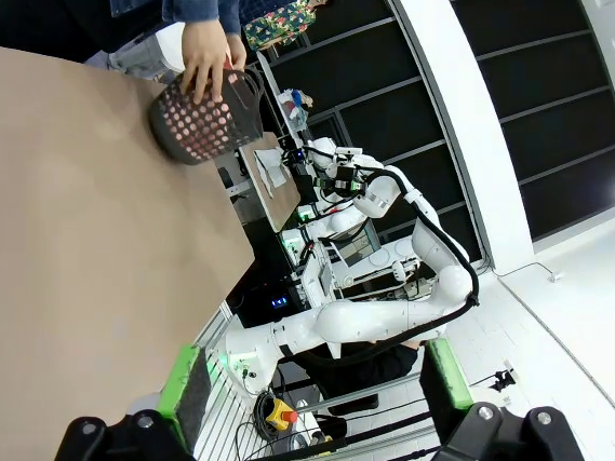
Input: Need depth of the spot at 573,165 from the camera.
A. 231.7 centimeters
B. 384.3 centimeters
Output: B
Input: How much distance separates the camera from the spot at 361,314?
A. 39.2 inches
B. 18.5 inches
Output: A
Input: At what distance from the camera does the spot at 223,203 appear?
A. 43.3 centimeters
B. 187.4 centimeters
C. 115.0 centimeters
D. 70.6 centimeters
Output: C
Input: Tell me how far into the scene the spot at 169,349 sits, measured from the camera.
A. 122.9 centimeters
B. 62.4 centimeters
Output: B
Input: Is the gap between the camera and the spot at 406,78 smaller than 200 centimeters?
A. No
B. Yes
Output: A
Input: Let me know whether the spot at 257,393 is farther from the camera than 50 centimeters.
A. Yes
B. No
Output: A
